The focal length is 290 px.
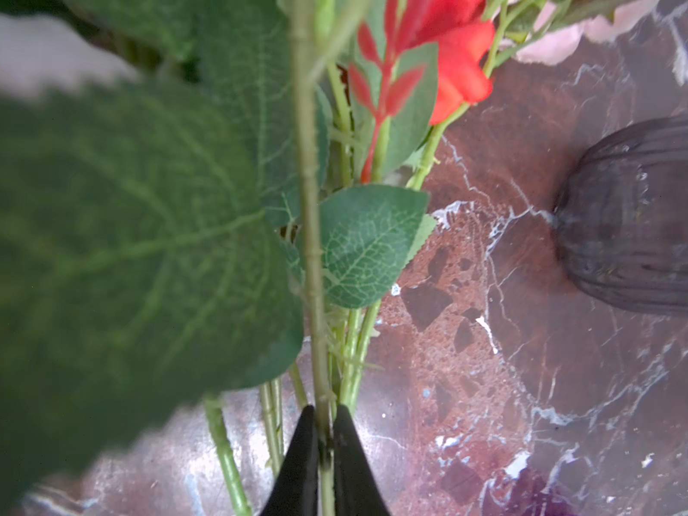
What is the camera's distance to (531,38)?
12.3 centimetres

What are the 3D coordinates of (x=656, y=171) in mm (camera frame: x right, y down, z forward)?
(152, -40, 152)

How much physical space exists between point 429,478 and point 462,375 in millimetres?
58

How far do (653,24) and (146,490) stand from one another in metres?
0.388

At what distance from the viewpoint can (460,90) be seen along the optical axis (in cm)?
9.2

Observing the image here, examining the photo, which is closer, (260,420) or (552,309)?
(260,420)

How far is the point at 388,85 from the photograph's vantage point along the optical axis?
0.258 ft

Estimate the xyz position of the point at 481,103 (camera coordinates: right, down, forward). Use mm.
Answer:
(73, -78, 160)

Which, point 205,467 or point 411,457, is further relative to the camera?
point 411,457

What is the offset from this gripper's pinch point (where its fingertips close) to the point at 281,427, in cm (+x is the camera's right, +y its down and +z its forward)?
(-2.1, 1.9, 3.1)

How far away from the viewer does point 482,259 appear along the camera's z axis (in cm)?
17.0

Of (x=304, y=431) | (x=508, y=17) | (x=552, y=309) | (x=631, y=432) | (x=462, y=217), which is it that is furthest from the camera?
(x=631, y=432)

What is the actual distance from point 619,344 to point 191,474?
29.3 cm

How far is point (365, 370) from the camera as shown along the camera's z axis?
0.146 m

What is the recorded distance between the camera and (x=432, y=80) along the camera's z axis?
0.084 metres

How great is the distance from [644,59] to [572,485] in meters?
0.285

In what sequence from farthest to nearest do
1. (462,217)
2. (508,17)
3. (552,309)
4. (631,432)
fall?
1. (631,432)
2. (552,309)
3. (462,217)
4. (508,17)

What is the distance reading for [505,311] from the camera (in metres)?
0.180

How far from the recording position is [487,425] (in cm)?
18.3

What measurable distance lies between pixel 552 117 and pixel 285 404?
0.213 m

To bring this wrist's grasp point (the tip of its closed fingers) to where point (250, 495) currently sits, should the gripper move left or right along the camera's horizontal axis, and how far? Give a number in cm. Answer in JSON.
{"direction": "left", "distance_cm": 3.5}

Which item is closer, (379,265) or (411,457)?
(379,265)

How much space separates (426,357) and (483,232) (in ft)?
0.237

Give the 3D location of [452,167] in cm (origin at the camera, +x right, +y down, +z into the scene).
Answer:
(5.6, -4.5, 15.6)

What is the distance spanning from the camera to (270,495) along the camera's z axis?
61 mm

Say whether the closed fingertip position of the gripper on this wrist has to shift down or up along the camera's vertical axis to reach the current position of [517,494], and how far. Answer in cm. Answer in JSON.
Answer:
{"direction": "down", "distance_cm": 9.6}

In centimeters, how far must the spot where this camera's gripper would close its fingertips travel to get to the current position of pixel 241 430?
5.2
